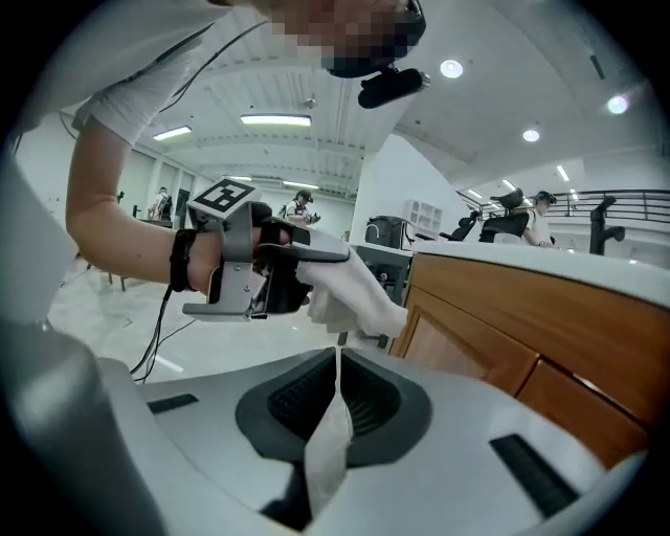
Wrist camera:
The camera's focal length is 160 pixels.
**How far does the camera sit from point 211,316 in mm? A rough figure will do.**
116 mm

**how far away is point 226,271 from the camera in this shot
(Unit: mm) A rough figure will do.**
129 mm

**Point 233,149 is how far from the camera in mm? A rough figure will do.**
3341 mm

**Which is further into the scene, point 478,315 or point 418,227?**
Point 418,227

**Tell which is farther away: point 357,121 or point 236,367.**
Point 357,121

**Estimate the real-world distance between point 226,271 and point 233,149. (Unit: mm) A rough figure will do.**
5444 mm

**Work out how far point 478,315 is from point 357,121. (Unit: mm) A rough figure will do.**
3419 mm

**Tell me the distance between point 236,367 and point 418,227. (Unit: mm) A rough figure will do.**
4381 mm

